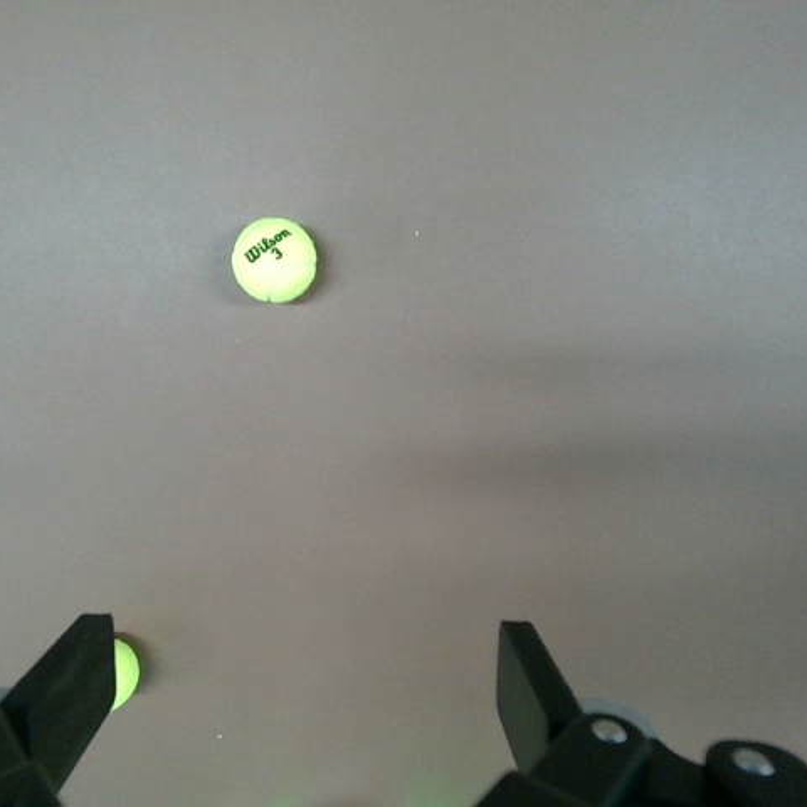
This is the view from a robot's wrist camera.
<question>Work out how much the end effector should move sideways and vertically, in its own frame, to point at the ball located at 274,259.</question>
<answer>You'd move 1.9 inches left and 5.9 inches up.</answer>
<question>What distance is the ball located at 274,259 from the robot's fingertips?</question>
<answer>The ball located at 274,259 is 15.4 inches away.</answer>
